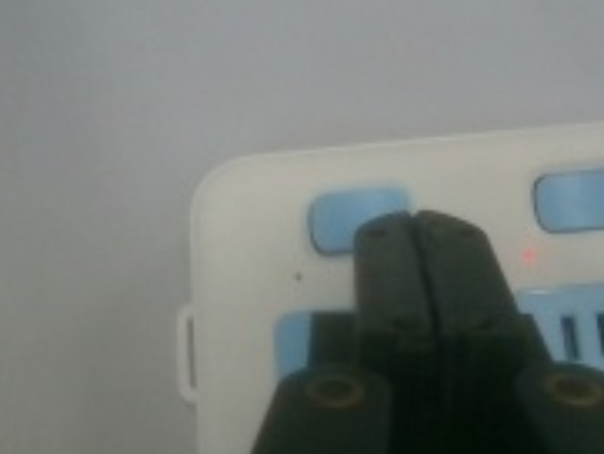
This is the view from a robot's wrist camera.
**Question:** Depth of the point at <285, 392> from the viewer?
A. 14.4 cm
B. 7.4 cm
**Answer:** B

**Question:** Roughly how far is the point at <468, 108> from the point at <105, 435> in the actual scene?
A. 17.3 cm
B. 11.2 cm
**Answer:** B

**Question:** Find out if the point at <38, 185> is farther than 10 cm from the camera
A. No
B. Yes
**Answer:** B

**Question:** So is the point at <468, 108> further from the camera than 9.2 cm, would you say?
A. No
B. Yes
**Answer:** B

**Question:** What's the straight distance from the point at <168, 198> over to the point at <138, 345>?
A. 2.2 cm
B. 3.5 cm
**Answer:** B

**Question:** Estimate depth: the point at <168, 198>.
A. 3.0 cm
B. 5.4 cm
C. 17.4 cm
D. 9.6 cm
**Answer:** C

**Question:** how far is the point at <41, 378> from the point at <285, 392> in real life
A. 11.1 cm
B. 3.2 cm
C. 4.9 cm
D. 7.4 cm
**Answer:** A

